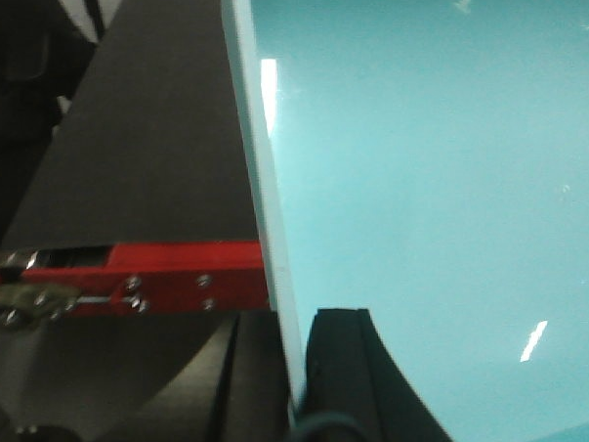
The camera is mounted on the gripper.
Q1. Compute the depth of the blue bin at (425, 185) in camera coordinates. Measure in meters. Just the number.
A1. 0.211

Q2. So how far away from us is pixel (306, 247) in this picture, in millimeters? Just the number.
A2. 189

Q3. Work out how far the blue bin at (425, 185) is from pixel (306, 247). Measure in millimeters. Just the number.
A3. 62

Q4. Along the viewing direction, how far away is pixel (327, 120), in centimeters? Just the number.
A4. 20.3

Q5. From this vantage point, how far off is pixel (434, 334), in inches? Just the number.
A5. 7.9

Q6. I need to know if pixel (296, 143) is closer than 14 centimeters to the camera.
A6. No

